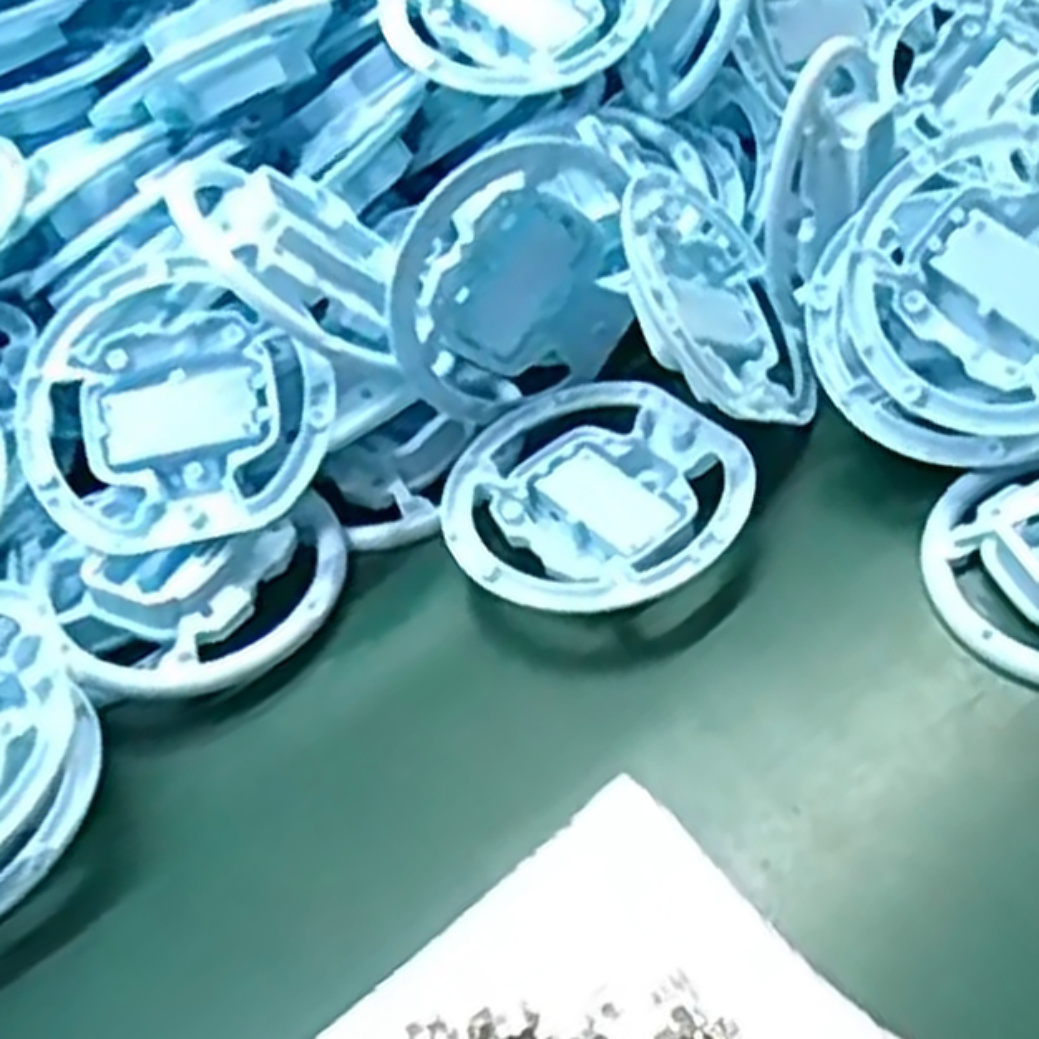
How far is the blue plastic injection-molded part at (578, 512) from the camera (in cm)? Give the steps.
Edge pixels: (440, 499), (755, 499)
Actual size ≈ 10.8 cm
Size in pixels = 755 − 440 = 315 px
Focal length ≈ 1330 px
Distance = focal length × actual size ÷ size in pixels = 1330 × 10.8 ÷ 315 = 45.6 cm
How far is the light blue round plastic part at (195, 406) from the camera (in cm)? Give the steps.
Edge pixels: (17, 406), (336, 406)
Actual size ≈ 10.8 cm
Size in pixels = 336 − 17 = 319 px
Distance = focal length × actual size ÷ size in pixels = 1330 × 10.8 ÷ 319 = 45.0 cm
